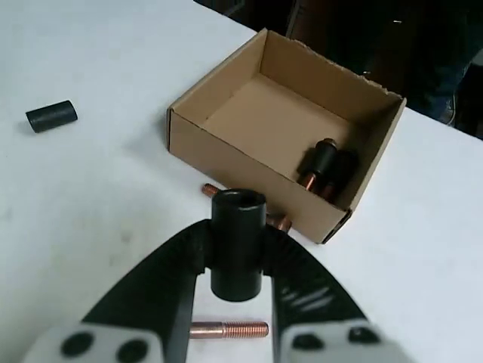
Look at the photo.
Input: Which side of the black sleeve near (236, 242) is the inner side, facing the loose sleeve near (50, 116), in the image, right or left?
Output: left
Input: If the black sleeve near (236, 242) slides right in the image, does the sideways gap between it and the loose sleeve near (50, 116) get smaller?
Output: no
